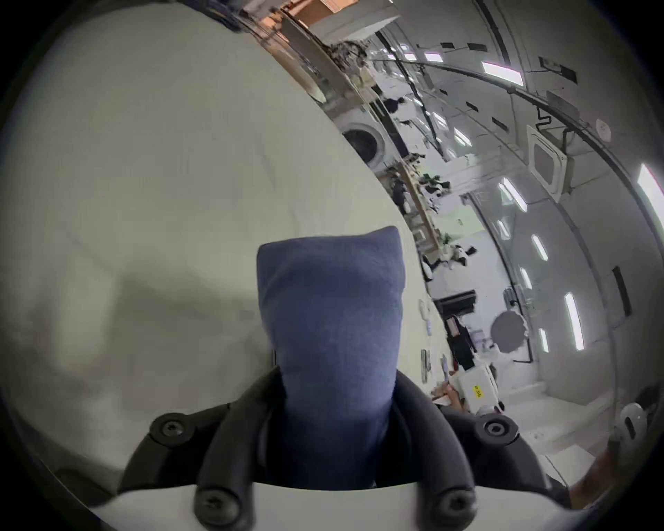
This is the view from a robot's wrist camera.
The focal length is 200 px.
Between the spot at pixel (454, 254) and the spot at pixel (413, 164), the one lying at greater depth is the spot at pixel (413, 164).
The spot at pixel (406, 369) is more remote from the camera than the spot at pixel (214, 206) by 0.40 metres.
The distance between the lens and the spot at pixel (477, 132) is 5.15 metres.
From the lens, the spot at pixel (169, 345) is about 0.13 metres away.
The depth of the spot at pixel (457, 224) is 4.83 metres.
